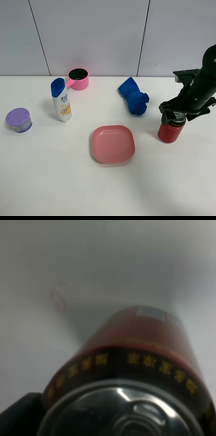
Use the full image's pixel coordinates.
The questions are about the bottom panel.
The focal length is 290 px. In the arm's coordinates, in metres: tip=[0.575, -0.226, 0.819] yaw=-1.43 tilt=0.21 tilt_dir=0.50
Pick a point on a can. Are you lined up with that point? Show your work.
Can: at (136, 353)
Going straight down, the gripper lands at: (154, 375)
Offset right in the picture ~ -0.003 m
Offset up in the picture ~ 0.033 m
Picture right, in the arm's axes = (cos(yaw), sin(yaw)) = (cos(-1.43), sin(-1.43)) = (0.140, -0.990)
Picture up, in the arm's axes = (-sin(yaw), cos(yaw)) = (0.990, 0.140)
Move = offset right * picture right + offset up * picture up = -0.003 * (0.140, -0.990) + 0.033 * (0.990, 0.140) = (0.032, 0.008) m
Goal = tip + move = (0.575, -0.226) + (0.032, 0.008) = (0.607, -0.218) m
Length of the move = sqrt(0.032**2 + 0.008**2) = 0.033 m
Lined up (within 0.02 m)? 0.033 >= 0.02, so no
